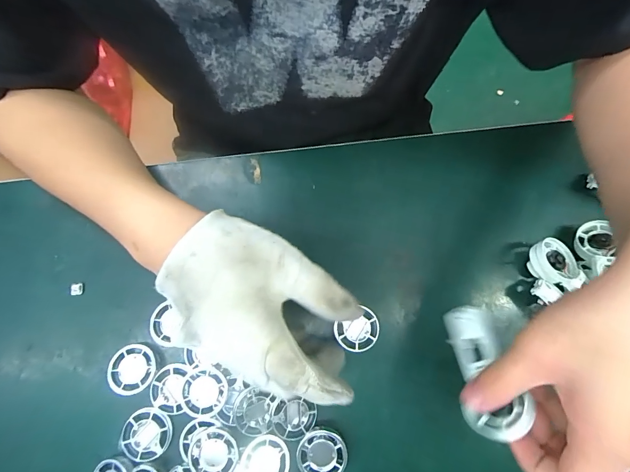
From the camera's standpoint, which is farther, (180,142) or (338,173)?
(180,142)

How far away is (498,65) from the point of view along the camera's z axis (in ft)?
4.025

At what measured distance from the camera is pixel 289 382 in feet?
0.625

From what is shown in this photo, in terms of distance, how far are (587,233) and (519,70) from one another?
1185mm

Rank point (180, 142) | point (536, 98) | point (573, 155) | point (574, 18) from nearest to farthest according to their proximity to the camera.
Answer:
point (574, 18), point (573, 155), point (180, 142), point (536, 98)

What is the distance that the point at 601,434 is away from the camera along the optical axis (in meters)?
0.170

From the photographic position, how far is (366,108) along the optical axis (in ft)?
1.314

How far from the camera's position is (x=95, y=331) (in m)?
0.297

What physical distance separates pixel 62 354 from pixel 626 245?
1.382 ft

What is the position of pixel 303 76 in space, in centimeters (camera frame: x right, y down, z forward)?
(-1.2, -16.8, 35.5)

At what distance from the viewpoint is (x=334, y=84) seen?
36.4 centimetres

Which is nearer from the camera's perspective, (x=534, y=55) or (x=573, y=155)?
(x=534, y=55)

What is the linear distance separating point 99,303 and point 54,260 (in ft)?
0.201

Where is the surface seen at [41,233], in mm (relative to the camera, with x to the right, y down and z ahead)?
(-258, -2, 317)

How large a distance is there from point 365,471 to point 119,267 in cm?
28.3

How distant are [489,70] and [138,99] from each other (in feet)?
3.867

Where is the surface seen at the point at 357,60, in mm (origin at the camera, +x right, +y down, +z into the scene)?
(42, -174, 333)

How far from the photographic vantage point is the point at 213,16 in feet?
0.910

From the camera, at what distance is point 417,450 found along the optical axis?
0.954 ft

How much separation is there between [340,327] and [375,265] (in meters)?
0.068

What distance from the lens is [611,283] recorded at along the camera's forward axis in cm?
18.1

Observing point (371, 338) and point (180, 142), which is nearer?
point (371, 338)

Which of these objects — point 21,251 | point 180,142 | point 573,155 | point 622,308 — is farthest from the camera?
point 180,142
